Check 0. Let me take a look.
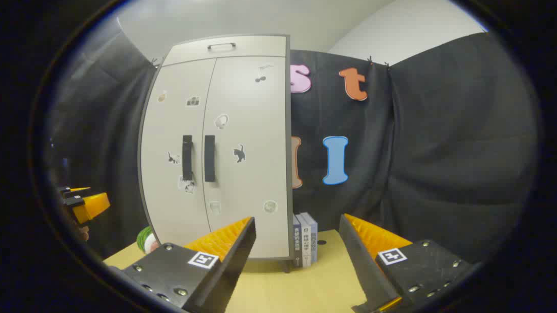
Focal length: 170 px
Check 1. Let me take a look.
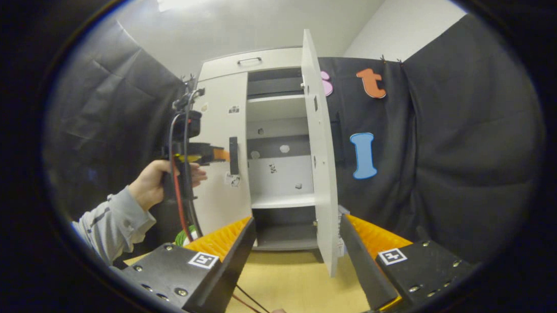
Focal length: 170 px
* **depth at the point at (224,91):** 23.9 cm
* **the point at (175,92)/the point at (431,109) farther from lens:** The point at (175,92)
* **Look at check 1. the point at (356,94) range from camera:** 36.3 cm
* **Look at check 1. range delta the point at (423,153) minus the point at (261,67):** 4.7 cm
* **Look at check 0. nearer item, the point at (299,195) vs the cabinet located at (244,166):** The cabinet located at (244,166)
